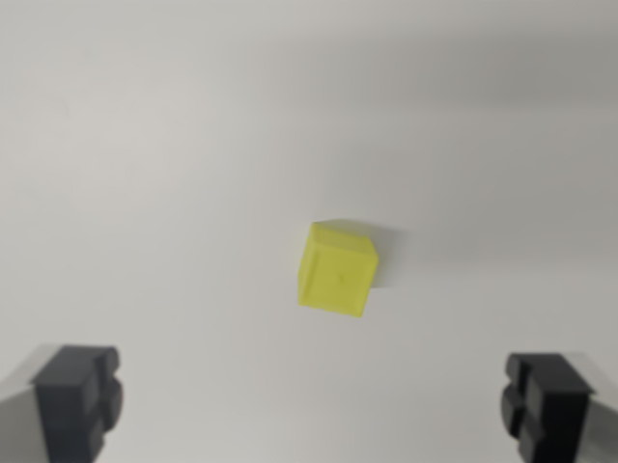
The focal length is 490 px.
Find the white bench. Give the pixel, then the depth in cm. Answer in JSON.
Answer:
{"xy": [175, 175], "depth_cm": 41.2}

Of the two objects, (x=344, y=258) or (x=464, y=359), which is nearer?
(x=344, y=258)

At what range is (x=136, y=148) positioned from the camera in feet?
1.332

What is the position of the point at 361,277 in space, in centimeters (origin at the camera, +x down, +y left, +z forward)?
(3.5, -3.6, 38.9)

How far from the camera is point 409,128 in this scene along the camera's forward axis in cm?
40.4

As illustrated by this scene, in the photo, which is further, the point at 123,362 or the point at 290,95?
the point at 123,362

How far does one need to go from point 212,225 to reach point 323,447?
0.833ft

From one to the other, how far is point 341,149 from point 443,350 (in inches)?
8.52

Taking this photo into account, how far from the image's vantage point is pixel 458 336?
0.463m

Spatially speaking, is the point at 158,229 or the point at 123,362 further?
the point at 123,362

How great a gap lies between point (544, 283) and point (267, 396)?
11.05 inches

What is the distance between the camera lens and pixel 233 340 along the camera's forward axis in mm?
459

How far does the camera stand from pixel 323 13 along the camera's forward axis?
14.85 inches

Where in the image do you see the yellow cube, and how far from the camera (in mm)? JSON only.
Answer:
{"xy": [338, 269], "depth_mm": 386}

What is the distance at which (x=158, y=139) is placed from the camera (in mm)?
404

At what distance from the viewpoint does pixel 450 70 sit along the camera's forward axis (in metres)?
0.391

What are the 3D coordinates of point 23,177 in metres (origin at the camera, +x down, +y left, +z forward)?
(-0.047, 0.244, 0.411)

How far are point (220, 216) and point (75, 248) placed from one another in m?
0.131

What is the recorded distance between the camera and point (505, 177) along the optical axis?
1.371 feet
